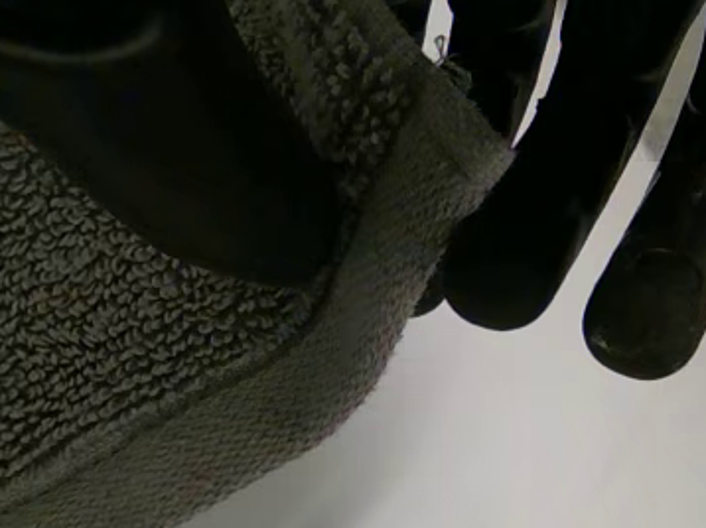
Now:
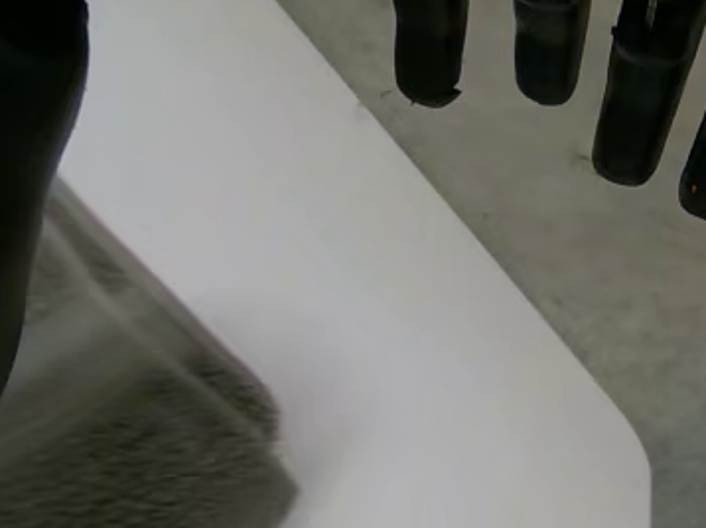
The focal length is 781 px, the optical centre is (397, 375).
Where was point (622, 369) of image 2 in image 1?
out of view
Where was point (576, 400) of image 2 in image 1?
out of view
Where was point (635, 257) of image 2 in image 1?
out of view
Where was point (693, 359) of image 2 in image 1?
out of view
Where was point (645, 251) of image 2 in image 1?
out of view
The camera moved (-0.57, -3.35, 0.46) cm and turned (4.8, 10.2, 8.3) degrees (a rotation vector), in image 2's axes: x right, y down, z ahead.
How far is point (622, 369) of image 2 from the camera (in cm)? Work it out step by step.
In image 1: out of view, so can't triangulate
Estimated depth ≈ 67.8 cm
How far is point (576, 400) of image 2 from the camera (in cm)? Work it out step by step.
In image 1: out of view, so can't triangulate
Estimated depth ≈ 63.3 cm
